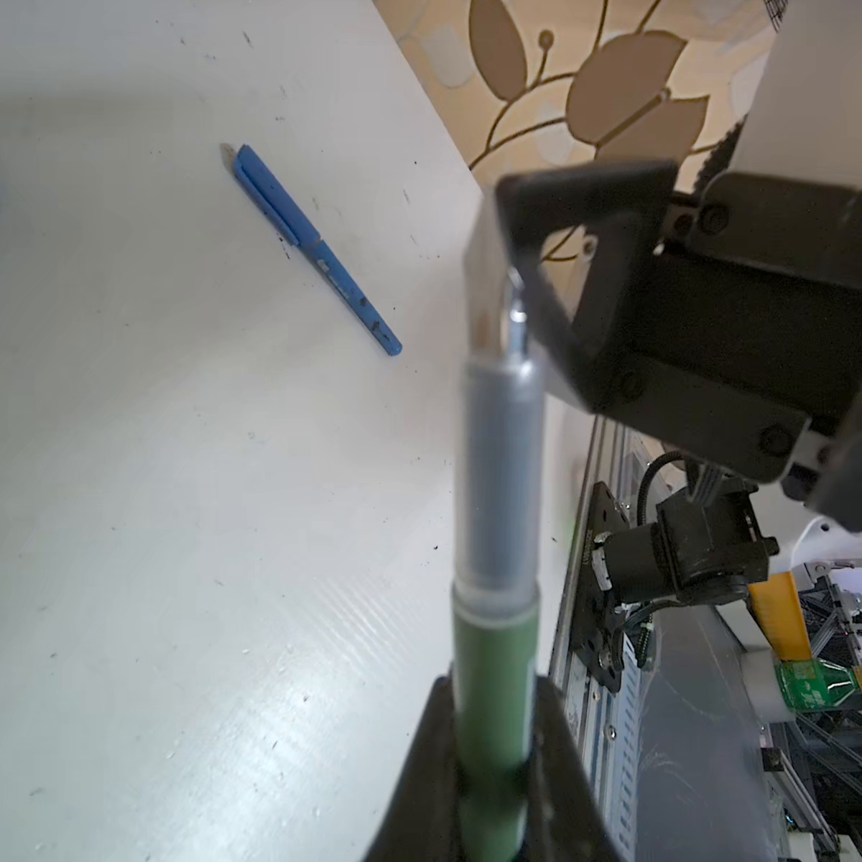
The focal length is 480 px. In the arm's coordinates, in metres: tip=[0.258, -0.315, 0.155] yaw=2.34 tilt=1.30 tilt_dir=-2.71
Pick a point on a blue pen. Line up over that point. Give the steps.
Blue pen: pixel (262, 187)
Where the gripper would land: (172, 769)
Error right in the picture ≈ -0.061 m (measured in the arm's xy plane; from this camera angle, the point appears right of the landing spot)
Error up in the picture ≈ 0.254 m
Picture right, in the arm's axes = (cos(yaw), sin(yaw)) = (cos(2.34), sin(2.34)) = (-0.696, 0.718)
Picture up, in the arm's axes = (-sin(yaw), cos(yaw)) = (-0.718, -0.696)
Move = error right × picture right + error up × picture up = -0.061 × (-0.696, 0.718) + 0.254 × (-0.718, -0.696) = (-0.140, -0.221) m
Goal = tip + move = (0.258, -0.315) + (-0.140, -0.221) = (0.118, -0.536) m
Distance to move = √((-0.140)² + (-0.221)²) = 0.262 m
Lined up already (within 0.02 m)? 0.262 ≥ 0.02, so no
